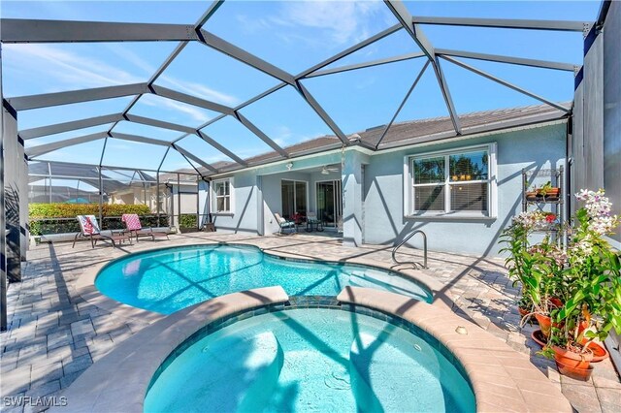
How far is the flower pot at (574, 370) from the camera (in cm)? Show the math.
Edge pixels: (555, 364), (593, 368)
Real size ≈ 34.2 cm
Size in pixels = sqrt((593 - 555)^2 + (368 - 364)^2) = 38 px
Focal length ≈ 260 px
Distance = focal length * real size / size in pixels = 260 * 34.2 / 38 = 234.0 cm
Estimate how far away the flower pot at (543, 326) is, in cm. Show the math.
Edge pixels: (537, 313), (547, 337)
Real size ≈ 29.3 cm
Size in pixels = sqrt((547 - 537)^2 + (337 - 313)^2) = 26 px
Distance = focal length * real size / size in pixels = 260 * 29.3 / 26 = 293.0 cm
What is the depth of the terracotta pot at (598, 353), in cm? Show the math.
Edge pixels: (595, 341), (595, 362)
Real size ≈ 20.2 cm
Size in pixels = 362 - 341 = 21 px
Distance = focal length * real size / size in pixels = 260 * 20.2 / 21 = 250.1 cm
